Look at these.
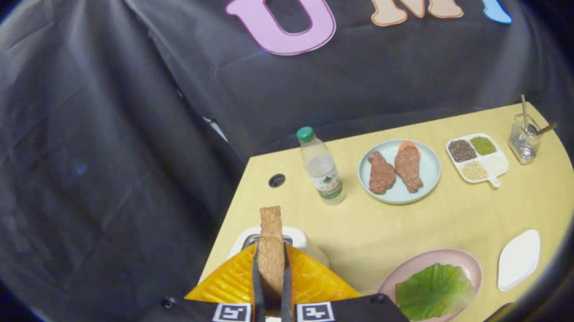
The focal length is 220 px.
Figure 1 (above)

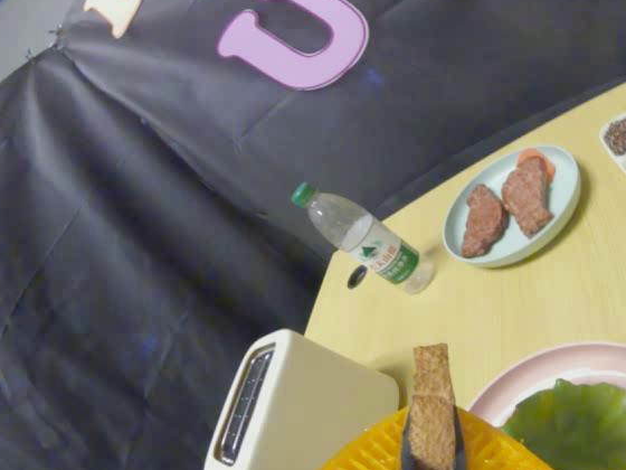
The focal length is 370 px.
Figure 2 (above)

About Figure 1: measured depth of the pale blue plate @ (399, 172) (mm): 469
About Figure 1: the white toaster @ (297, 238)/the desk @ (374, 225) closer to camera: white toaster
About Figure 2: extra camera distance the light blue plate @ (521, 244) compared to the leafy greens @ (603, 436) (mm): 229
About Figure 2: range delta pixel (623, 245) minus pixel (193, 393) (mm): -476
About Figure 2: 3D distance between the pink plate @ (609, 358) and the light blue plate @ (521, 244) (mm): 211
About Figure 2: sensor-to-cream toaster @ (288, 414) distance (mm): 287
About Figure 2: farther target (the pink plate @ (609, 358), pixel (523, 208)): pixel (523, 208)
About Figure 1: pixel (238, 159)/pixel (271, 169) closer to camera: pixel (271, 169)
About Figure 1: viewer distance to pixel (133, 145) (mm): 541
